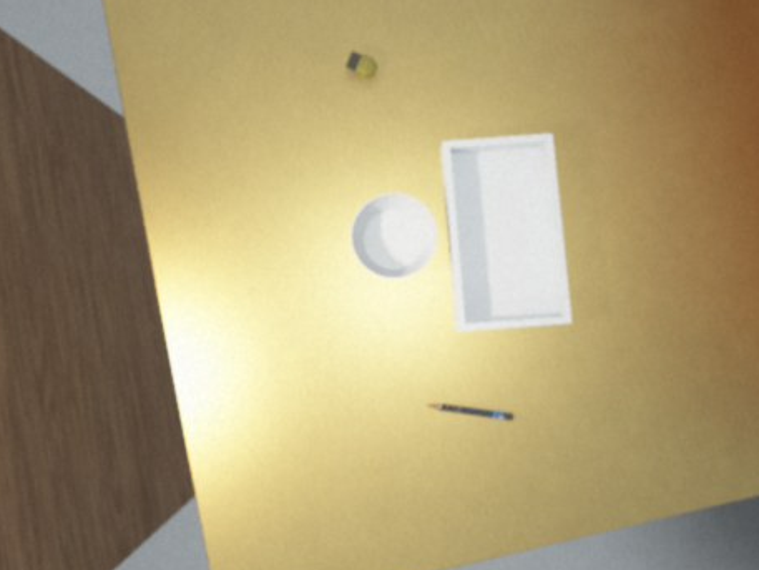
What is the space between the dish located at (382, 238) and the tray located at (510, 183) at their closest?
1.5 centimetres
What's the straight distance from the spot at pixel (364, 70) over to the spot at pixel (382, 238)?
18.4 centimetres
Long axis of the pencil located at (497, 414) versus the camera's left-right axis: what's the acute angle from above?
8°
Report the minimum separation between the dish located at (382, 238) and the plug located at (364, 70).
14.0 centimetres
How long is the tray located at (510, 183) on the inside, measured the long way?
18.3 centimetres
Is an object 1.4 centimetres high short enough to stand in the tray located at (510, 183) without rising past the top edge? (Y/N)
Y
